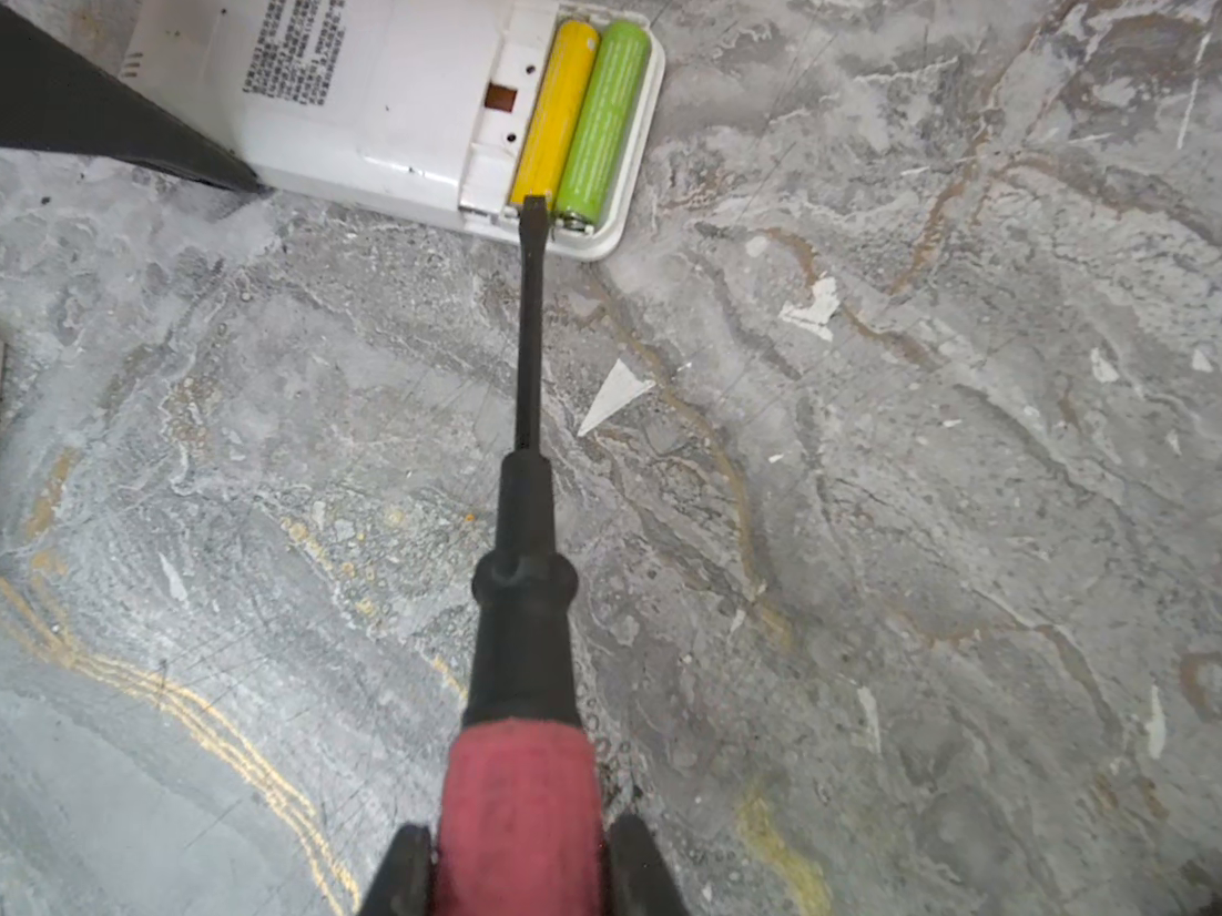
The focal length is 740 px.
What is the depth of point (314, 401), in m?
0.179
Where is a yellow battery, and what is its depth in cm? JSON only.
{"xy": [577, 37], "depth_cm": 16.6}
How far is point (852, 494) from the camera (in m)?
0.162
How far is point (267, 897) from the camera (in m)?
0.164
